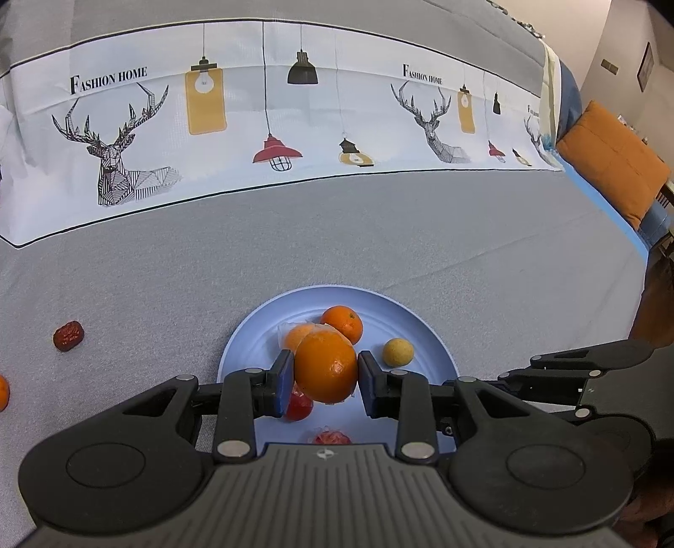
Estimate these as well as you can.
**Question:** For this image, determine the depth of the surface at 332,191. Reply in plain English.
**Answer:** 43.8 cm from the camera.

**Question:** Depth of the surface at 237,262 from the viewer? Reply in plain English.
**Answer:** 32.1 cm from the camera.

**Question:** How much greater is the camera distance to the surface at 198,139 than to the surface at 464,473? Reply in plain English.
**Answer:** The surface at 198,139 is farther by 35.8 cm.

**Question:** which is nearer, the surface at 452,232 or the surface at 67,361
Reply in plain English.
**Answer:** The surface at 67,361, I think.

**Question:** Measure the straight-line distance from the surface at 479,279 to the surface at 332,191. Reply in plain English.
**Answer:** Roughly 23.8 cm in a straight line.

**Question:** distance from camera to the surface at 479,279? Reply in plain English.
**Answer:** Looks like 38.0 cm.

